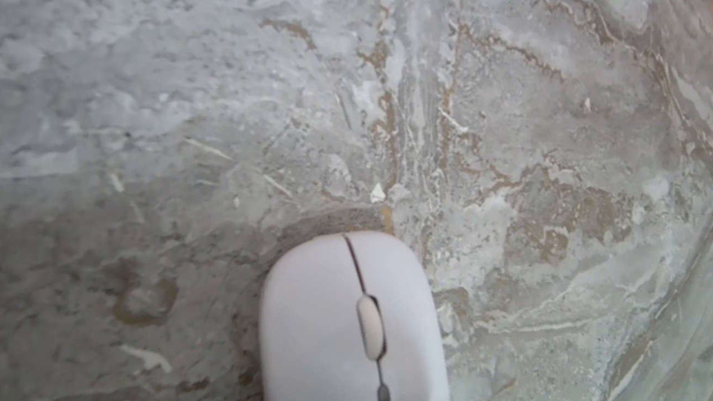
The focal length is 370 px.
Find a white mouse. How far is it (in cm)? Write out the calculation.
Position in the image: (351, 334)
Opposite edges: (264, 397), (446, 378)
Size in the image = √((446 - 264)² + (397 - 378)²) = 183 px
Actual size ≈ 4.9 cm
Depth = focal length × actual size / size in the image = 370 × 4.9 / 183 = 9.9 cm
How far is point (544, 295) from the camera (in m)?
0.18
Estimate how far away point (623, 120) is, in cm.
21.4
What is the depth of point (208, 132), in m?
0.10
